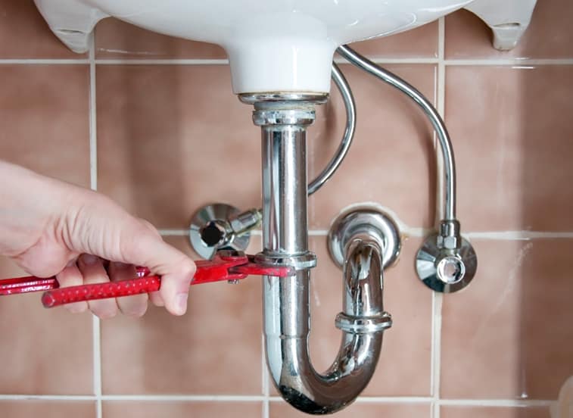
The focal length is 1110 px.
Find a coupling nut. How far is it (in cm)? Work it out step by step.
Position in the image: (363, 323)
Edges: (334, 323), (391, 322)
Size in pixels = sqrt((391 - 334)^2 + (323 - 322)^2) = 57 px
Physical size: about 4.2 cm
Depth = focal length * physical size / size in pixels = 1110 * 4.2 / 57 = 81.8 cm
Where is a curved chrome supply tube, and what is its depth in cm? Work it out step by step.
Position in the image: (448, 243)
Edges: (350, 48), (459, 288)
Size in pixels = sqrt((459 - 350)^2 + (288 - 48)^2) = 264 px
Physical size: about 22.5 cm
Depth = focal length * physical size / size in pixels = 1110 * 22.5 / 264 = 94.6 cm
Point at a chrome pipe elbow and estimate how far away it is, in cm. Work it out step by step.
Position in the image: (354, 318)
Edges: (297, 407), (377, 212)
Size in pixels = sqrt((377 - 297)^2 + (407 - 212)^2) = 211 px
Physical size: about 15.9 cm
Depth = focal length * physical size / size in pixels = 1110 * 15.9 / 211 = 83.6 cm
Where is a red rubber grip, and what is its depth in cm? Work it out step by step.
Position in the image: (101, 291)
Edges: (42, 300), (160, 282)
Size in pixels = sqrt((160 - 42)^2 + (300 - 282)^2) = 119 px
Physical size: about 7.1 cm
Depth = focal length * physical size / size in pixels = 1110 * 7.1 / 119 = 66.2 cm
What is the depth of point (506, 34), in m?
0.922
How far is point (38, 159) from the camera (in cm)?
98.7
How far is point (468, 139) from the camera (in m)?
0.964
